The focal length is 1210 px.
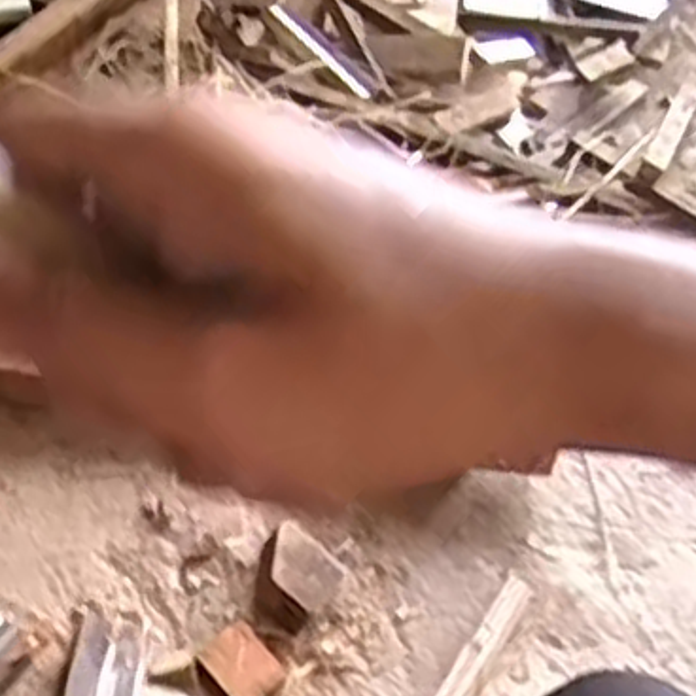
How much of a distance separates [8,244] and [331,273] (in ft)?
0.196

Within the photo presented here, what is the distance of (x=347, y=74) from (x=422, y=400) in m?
1.275

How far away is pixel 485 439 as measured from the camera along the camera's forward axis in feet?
0.729

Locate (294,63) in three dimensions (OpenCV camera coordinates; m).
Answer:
(-0.064, -0.336, 1.415)

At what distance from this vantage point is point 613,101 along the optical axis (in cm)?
163.8

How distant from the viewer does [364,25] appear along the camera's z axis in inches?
60.11

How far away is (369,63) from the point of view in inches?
57.95

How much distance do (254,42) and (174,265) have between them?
1.222 m

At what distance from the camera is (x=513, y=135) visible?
1487 mm

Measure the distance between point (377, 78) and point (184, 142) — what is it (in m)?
1.279

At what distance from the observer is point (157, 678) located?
90.3cm

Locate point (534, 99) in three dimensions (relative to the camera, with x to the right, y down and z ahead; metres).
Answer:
(0.236, -0.321, 1.580)

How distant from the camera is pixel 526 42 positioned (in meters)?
1.658

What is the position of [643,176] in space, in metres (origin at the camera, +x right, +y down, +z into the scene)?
(0.341, -0.201, 1.453)

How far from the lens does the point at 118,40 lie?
1312mm

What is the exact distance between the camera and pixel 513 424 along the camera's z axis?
22.2 cm
